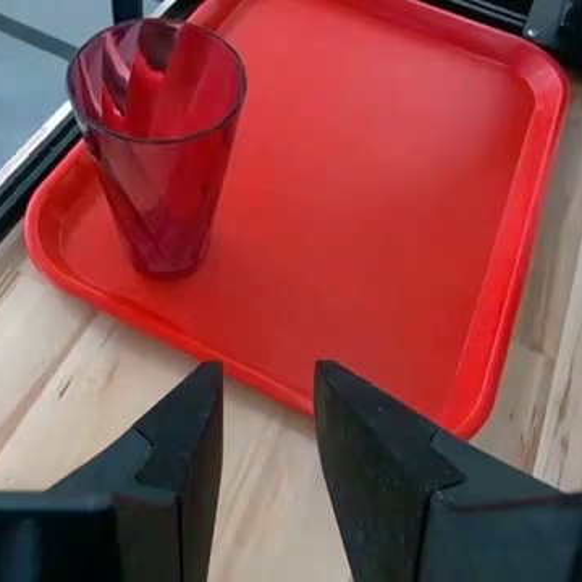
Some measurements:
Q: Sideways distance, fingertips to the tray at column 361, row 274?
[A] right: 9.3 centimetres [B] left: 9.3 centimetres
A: [A]
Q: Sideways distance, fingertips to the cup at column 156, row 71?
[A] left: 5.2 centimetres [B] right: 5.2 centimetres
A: [A]
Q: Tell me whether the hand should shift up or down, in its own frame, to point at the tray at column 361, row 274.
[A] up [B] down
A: [B]
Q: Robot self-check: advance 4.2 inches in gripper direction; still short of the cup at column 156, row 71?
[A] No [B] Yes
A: [B]
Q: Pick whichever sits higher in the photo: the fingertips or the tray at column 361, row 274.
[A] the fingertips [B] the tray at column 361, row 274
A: [B]
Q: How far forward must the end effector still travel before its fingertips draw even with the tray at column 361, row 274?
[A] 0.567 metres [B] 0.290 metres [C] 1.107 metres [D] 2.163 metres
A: [B]
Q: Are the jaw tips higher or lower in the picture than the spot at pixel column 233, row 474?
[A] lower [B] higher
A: [B]
